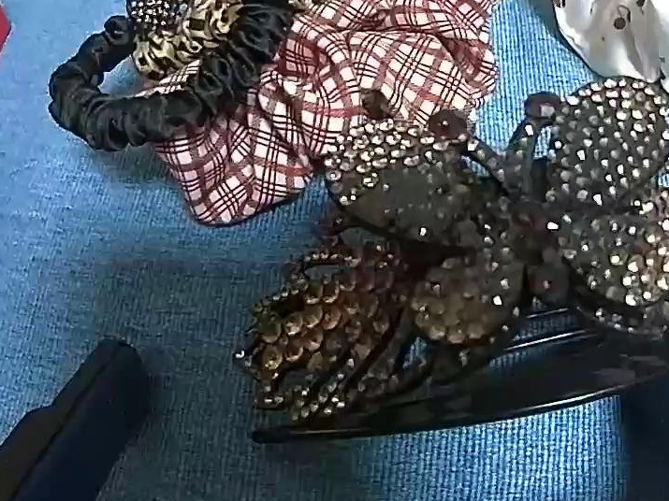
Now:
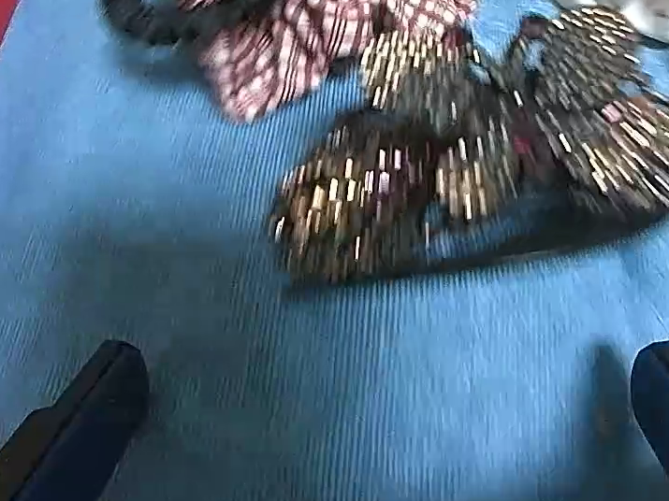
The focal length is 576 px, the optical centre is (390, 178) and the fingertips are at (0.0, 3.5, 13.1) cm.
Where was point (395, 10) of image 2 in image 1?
[392, 96]
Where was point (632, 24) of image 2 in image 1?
out of view
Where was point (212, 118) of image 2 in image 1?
[185, 220]
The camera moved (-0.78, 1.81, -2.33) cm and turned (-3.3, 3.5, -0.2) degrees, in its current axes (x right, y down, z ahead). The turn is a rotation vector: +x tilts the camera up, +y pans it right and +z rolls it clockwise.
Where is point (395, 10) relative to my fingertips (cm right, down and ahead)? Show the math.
Same point in image 1: (392, 96)
Lens distortion: too large to triangulate
Estimated depth ~ 13.6 cm
Right of the camera = (x - centre x) * depth / focal length = (395 - 390) * 13.6 / 576 = 0.1 cm
Down from the camera = (y - centre y) * depth / focal length = (10 - 178) * 13.6 / 576 = -4.0 cm
Offset = (right, down, depth) - fingertips = (0.1, -4.0, 13.6) - (0.0, 3.5, 13.1) = (0.1, -7.5, 0.5) cm
Between the fingers? no
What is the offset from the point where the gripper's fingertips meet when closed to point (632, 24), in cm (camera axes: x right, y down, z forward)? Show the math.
Same point in image 1: out of view, so can't triangulate
Estimated depth ~ 16.5 cm
Right of the camera ~ 7.6 cm
Down from the camera ~ -4.8 cm
Offset = (right, down, depth) - fingertips = (7.6, -4.8, 16.5) - (0.0, 3.5, 13.1) = (7.6, -8.3, 3.4) cm
Between the fingers? no
